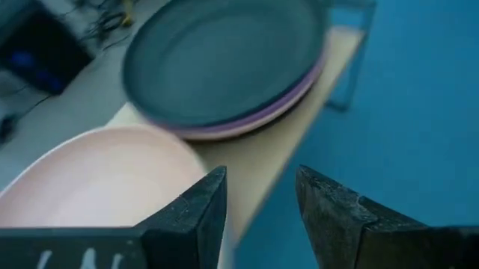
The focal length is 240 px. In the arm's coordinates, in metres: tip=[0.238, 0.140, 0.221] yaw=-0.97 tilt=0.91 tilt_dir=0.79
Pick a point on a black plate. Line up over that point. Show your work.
Black plate: at (220, 53)
Going straight down, the gripper lands at: (293, 243)
Offset right in the picture ≈ -0.045 m
Offset up in the picture ≈ 0.156 m
Picture right, in the arm's axes = (cos(yaw), sin(yaw)) = (cos(-0.97), sin(-0.97)) = (0.565, -0.825)
Picture up, in the arm's axes = (-sin(yaw), cos(yaw)) = (0.825, 0.565)
Move = offset right * picture right + offset up * picture up = -0.045 * (0.565, -0.825) + 0.156 * (0.825, 0.565) = (0.103, 0.125) m
New position = tip + move = (0.238, 0.140) + (0.103, 0.125) = (0.341, 0.265) m
Distance to move = sqrt(0.103^2 + 0.125^2) = 0.162 m
Already lined up (within 0.02 m)? 0.162 >= 0.02, so no
